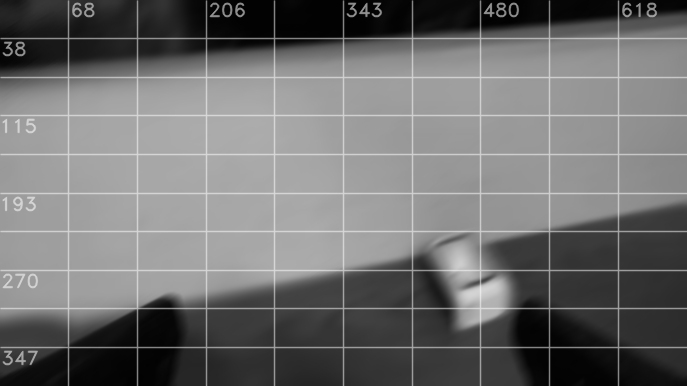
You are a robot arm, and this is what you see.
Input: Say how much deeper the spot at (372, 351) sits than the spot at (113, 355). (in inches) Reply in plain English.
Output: The distance from the camera to the spot at (372, 351) exceeds that to the spot at (113, 355) by 17.2 in.
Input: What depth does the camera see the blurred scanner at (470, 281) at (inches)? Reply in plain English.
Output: The range from the camera to the blurred scanner at (470, 281) is 20.4 in.
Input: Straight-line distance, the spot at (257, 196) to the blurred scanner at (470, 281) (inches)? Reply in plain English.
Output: The actual distance between the spot at (257, 196) and the blurred scanner at (470, 281) is close to 13.5 in.
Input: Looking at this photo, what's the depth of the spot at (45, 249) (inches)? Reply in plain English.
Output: The distance from the camera to the spot at (45, 249) is 19.4 in.
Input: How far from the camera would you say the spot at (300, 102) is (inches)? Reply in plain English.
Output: The camera depth at the spot at (300, 102) is 18.8 in.
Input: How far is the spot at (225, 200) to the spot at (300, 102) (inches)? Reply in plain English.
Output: The real-world distance between the spot at (225, 200) and the spot at (300, 102) is approximately 7.2 in.
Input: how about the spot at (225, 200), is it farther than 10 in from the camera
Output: Yes
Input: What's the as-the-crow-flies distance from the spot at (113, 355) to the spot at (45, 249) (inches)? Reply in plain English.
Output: The distance of the spot at (113, 355) from the spot at (45, 249) is about 22.5 in.
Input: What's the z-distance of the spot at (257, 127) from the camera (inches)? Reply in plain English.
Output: The z-distance from the camera to the spot at (257, 127) is 18.9 in.
